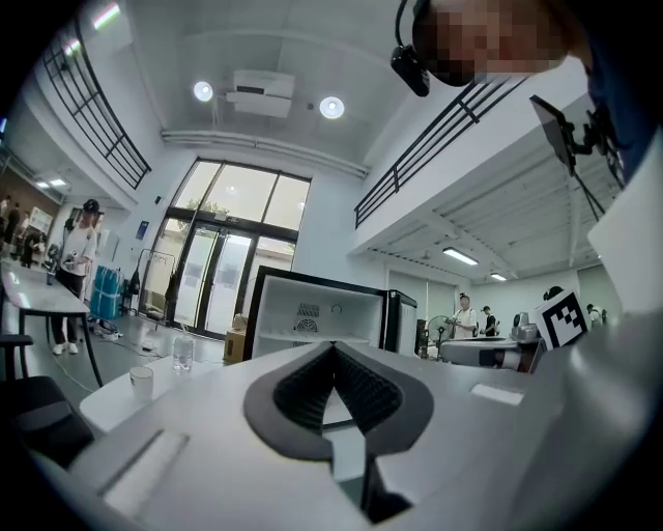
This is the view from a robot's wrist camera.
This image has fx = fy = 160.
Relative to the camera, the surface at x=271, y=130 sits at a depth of 300.4cm.
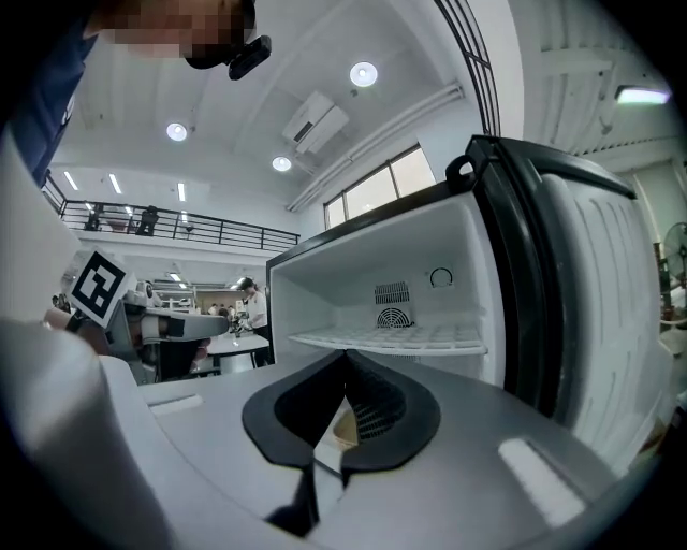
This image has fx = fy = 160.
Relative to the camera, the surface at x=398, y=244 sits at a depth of 23.4cm.
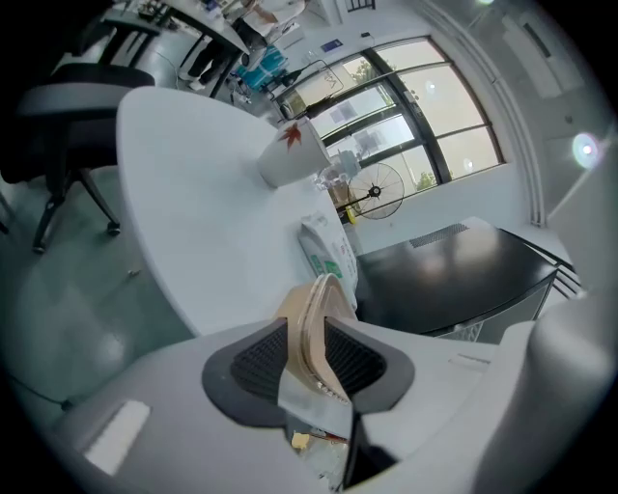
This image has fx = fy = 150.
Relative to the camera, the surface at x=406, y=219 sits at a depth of 239.7cm.
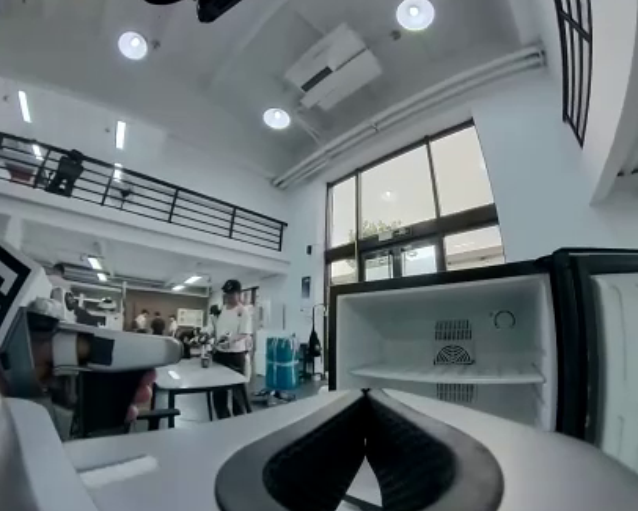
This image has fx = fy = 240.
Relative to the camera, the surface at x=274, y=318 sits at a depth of 504.8cm.
